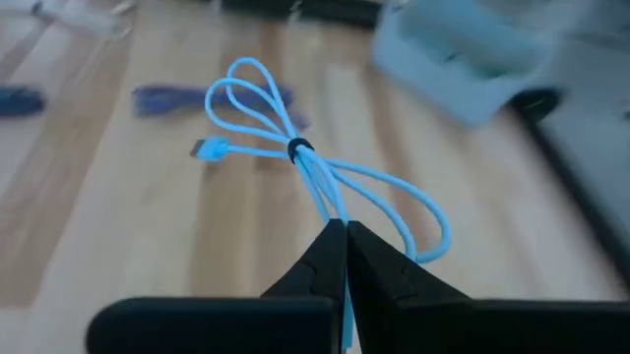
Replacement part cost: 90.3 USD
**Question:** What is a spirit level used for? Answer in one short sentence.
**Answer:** A spirit level is used to check whether a surface is horizontal or vertical.

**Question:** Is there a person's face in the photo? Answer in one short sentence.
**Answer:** No, there is no face in the photo.

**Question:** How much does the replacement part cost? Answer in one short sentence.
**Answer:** The replacement part costs 90.3 USD.

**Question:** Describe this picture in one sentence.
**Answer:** A black gripper is at a bundled light blue cable with a black tie around it, above a striped wooden surface with blurry objects in the background.

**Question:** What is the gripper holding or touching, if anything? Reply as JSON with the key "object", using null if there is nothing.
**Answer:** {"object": "light blue cable"}

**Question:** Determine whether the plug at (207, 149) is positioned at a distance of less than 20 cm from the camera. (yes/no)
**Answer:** no

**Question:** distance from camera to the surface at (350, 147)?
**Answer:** 34.1 cm

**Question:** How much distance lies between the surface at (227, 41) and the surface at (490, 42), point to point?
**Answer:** 36.2 cm

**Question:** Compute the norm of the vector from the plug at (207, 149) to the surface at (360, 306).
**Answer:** 24.5 cm

